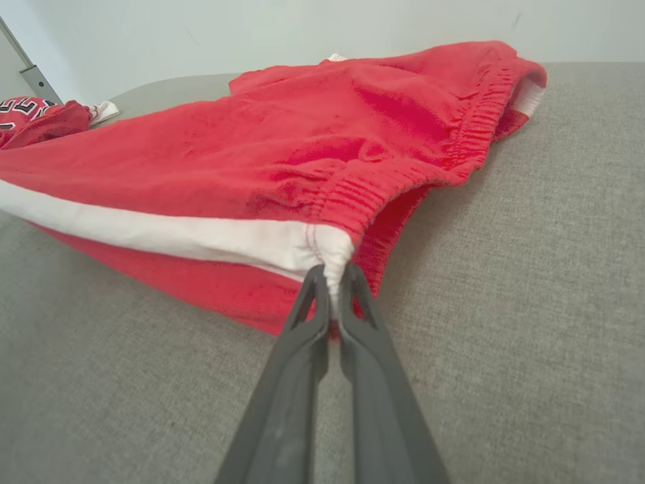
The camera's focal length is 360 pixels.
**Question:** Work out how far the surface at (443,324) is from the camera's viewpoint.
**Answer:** 131 millimetres

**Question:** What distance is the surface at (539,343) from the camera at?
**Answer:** 116 millimetres

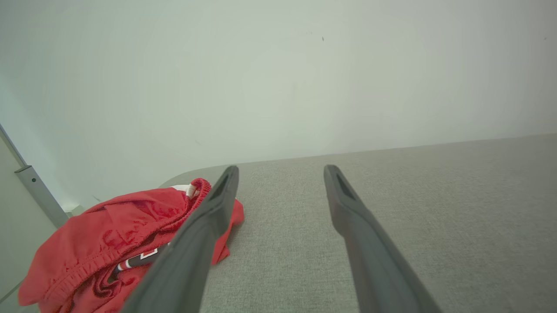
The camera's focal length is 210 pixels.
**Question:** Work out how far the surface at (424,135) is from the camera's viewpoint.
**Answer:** 609 millimetres

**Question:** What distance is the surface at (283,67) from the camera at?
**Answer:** 556 millimetres

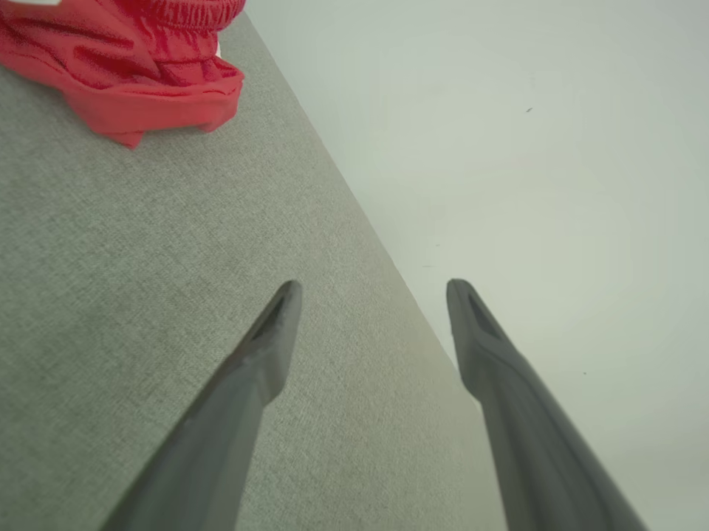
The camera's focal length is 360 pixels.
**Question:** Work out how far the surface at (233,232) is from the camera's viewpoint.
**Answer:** 219 millimetres

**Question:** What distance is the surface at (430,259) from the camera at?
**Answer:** 664 millimetres

